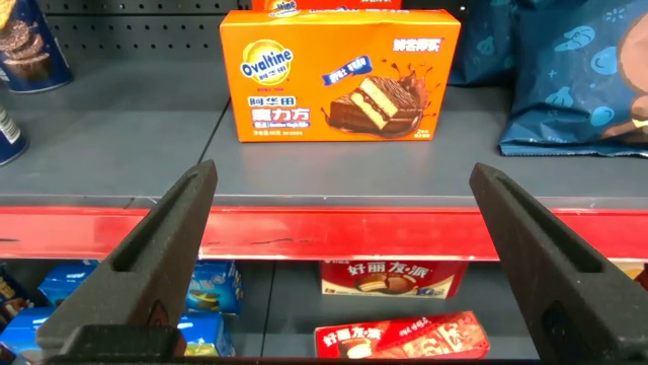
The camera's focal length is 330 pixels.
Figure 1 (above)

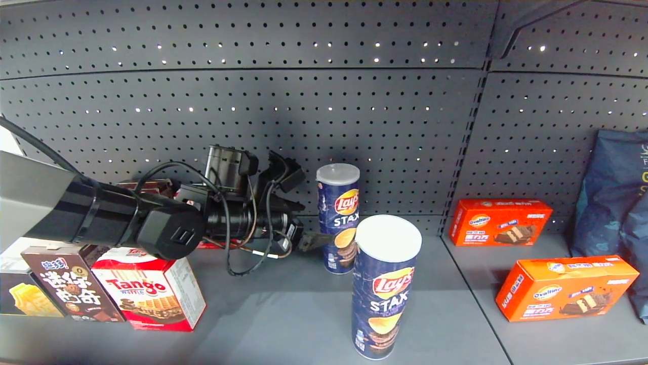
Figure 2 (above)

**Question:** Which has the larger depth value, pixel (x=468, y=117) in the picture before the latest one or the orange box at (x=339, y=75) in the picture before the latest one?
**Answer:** pixel (x=468, y=117) in the picture before the latest one

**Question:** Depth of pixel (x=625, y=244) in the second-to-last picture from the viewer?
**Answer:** 24 cm

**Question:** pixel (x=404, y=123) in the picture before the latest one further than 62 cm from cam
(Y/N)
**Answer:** N

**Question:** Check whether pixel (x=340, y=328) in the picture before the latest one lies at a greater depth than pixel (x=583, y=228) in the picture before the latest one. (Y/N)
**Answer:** Y

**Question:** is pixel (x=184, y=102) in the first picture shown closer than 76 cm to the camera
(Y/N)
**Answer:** Y

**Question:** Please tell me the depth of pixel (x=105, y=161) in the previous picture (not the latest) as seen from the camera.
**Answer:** 28 cm

